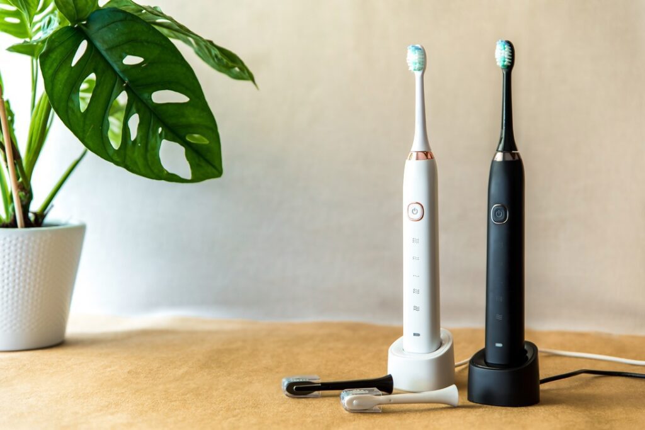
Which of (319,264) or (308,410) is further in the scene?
(319,264)

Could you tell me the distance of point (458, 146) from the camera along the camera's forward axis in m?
1.05

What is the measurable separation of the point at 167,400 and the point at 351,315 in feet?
1.53

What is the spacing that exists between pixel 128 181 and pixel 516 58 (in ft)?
2.37

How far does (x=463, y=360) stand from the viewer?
2.77 feet

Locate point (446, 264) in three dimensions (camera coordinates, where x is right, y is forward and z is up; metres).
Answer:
(0.21, 1.07, -0.09)

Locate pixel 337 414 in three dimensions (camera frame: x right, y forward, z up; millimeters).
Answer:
(16, 655, -212)

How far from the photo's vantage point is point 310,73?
1094 millimetres

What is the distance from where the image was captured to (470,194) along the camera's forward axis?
41.5 inches

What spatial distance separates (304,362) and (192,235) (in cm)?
39

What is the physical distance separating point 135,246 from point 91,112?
419 mm

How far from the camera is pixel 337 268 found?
3.64ft

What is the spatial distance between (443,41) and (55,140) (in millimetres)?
729

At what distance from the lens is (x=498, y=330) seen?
2.11 ft

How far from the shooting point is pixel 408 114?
1067 millimetres

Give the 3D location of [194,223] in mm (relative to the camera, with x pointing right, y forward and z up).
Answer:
(-235, 1138, -16)

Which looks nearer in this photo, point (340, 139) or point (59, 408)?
point (59, 408)

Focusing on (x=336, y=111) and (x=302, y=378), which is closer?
(x=302, y=378)

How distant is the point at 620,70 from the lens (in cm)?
98

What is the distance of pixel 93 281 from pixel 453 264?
67cm

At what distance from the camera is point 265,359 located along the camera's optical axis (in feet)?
2.87
